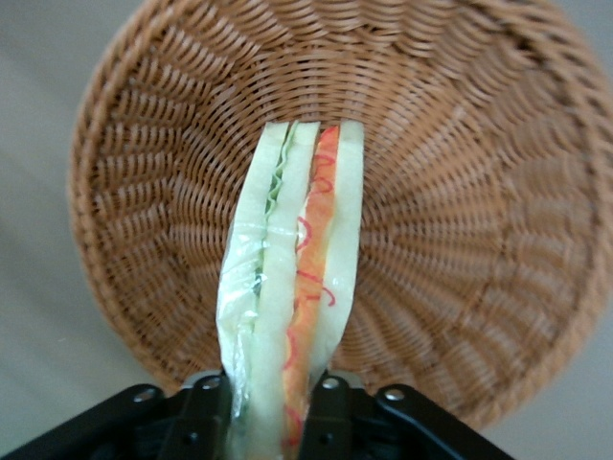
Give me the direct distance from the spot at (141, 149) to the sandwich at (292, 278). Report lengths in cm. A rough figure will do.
14

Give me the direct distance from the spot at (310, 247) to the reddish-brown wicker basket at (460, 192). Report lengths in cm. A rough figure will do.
12

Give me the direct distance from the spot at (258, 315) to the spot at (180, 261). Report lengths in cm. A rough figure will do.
15

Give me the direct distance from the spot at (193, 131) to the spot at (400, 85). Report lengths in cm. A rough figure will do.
13

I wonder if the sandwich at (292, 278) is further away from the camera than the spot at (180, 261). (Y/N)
N

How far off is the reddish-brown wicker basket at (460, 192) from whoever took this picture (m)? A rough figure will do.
0.22

